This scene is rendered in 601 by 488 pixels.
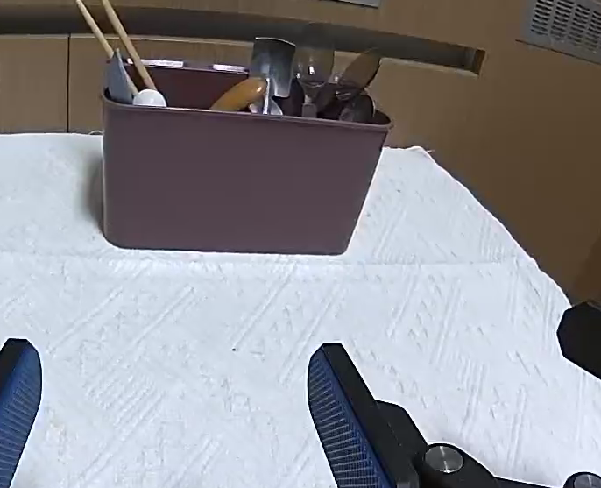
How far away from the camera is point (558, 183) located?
752mm

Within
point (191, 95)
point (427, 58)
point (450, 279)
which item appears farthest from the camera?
point (427, 58)

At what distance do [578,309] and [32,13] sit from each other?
0.457 meters

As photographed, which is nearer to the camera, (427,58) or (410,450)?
(410,450)

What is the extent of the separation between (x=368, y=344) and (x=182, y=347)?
4.53 inches

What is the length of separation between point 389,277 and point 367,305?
4.1 cm

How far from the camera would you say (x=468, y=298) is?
1.300ft

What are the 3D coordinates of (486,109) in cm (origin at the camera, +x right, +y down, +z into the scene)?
(23.4, -15.6, 62.2)

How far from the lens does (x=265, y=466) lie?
0.814 feet

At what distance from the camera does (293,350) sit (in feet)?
1.039

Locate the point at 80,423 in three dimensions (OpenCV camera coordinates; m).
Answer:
(-0.103, 0.090, 0.237)

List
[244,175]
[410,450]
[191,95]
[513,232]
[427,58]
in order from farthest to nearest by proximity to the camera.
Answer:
1. [513,232]
2. [427,58]
3. [191,95]
4. [244,175]
5. [410,450]

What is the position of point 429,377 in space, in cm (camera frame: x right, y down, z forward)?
(8.2, 8.1, 32.2)

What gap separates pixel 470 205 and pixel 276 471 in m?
0.352

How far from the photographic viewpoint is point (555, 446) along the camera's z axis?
293mm

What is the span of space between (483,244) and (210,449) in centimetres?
31.0

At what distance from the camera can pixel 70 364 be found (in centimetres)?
26.4

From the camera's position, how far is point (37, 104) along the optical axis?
0.442 metres

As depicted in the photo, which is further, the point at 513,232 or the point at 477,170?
the point at 513,232

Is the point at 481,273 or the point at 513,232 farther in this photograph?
the point at 513,232

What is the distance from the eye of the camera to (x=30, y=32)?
1.342 feet

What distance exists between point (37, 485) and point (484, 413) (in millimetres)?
249

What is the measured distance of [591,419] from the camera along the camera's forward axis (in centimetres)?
31.6
